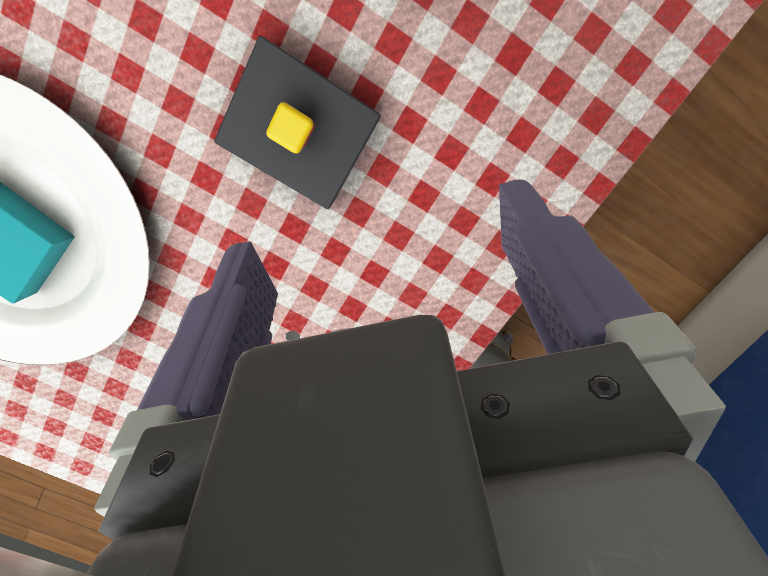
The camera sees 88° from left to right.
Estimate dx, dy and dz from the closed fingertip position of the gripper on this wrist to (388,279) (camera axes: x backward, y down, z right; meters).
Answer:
(-0.290, 0.008, 0.007)

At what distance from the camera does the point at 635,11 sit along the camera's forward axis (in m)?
0.354

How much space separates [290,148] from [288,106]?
33 mm

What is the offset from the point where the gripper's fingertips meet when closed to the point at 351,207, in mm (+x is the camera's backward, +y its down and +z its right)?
(-261, -67, -32)

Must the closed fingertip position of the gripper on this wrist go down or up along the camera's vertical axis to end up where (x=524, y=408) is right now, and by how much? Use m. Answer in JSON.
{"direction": "down", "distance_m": 0.038}

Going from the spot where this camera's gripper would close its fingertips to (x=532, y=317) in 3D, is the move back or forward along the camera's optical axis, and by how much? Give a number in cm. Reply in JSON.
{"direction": "back", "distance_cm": 3.3}

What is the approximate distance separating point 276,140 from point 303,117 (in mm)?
30

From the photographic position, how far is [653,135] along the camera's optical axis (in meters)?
0.392

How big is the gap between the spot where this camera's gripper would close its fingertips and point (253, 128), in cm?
26.6

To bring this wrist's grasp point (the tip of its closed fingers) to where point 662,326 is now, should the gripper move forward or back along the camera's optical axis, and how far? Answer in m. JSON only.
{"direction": "back", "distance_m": 0.076}

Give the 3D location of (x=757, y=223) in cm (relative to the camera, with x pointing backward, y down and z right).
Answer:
(-118.8, -19.2, 111.3)

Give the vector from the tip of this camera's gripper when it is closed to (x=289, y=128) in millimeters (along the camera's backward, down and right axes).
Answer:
(-175, -115, -77)

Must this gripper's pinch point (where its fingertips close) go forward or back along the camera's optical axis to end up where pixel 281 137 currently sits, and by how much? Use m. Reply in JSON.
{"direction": "forward", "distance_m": 0.178}

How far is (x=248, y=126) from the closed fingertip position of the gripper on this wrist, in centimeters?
26.8

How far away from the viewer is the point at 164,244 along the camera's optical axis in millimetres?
433

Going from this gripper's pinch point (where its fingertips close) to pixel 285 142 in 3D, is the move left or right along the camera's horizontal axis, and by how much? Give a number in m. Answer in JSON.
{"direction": "left", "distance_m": 0.081}

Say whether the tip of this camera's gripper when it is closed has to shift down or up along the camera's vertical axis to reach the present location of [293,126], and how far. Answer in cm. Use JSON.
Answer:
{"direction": "up", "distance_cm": 11.7}

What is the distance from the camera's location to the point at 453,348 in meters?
0.479

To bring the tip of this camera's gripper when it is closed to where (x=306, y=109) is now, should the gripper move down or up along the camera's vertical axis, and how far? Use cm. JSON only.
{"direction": "up", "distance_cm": 14.1}

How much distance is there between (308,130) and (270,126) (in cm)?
3.1
